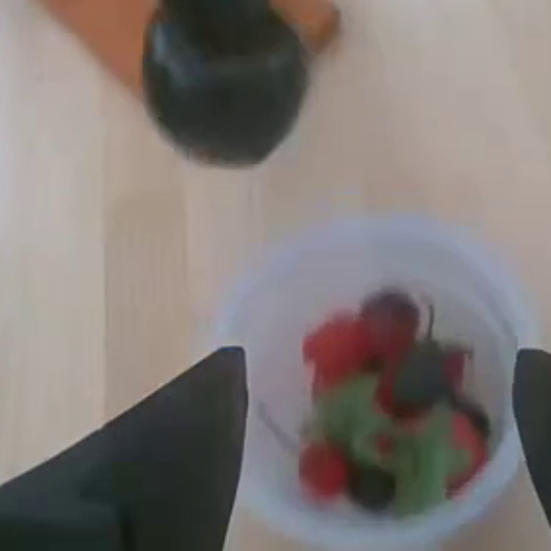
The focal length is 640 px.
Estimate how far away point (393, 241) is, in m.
0.210
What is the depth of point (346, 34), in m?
0.367
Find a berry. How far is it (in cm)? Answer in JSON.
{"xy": [323, 464], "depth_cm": 22.8}
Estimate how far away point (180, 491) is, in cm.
6.8
